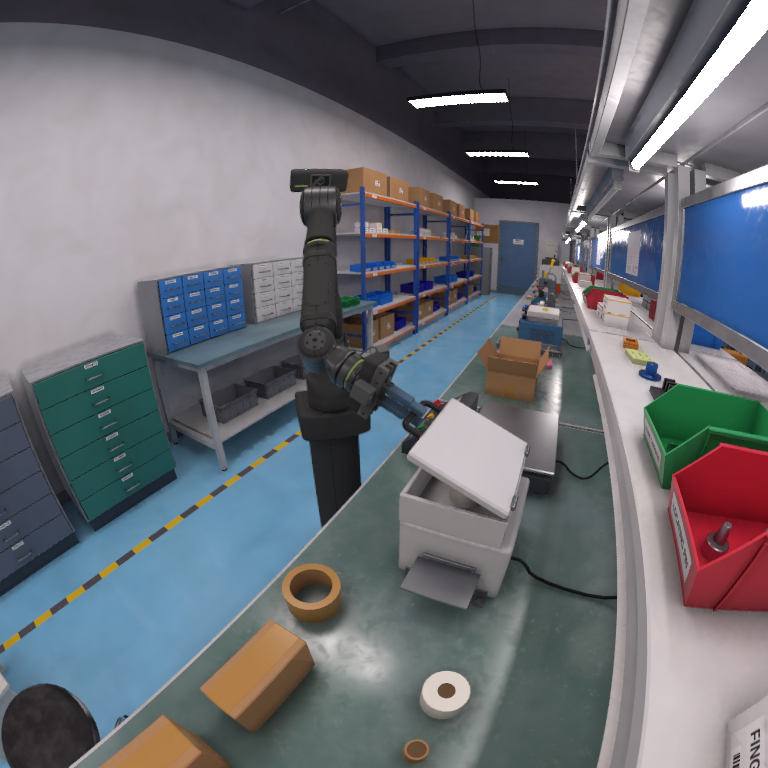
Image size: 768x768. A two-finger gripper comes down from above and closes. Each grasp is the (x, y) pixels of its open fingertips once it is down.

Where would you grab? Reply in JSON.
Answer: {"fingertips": [[415, 687], [472, 705]]}

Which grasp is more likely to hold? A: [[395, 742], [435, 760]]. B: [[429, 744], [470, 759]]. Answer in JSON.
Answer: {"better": "A", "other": "finger_hits_object"}

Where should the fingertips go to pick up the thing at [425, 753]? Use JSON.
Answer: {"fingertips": [[396, 746], [433, 758]]}

